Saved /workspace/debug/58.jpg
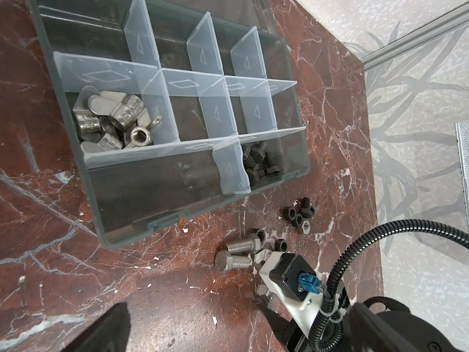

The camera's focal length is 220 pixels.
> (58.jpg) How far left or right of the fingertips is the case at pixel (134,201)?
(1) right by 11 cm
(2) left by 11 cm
(2)
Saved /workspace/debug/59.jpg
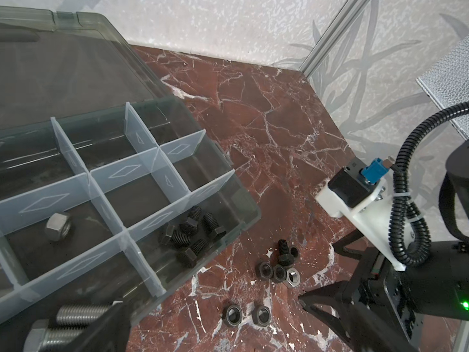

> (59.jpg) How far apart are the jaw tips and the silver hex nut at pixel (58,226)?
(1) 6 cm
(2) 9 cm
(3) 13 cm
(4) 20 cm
(4)
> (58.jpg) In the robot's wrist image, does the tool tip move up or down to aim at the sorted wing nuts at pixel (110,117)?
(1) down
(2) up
(2)
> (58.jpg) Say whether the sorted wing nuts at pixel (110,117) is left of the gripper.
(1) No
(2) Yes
(2)
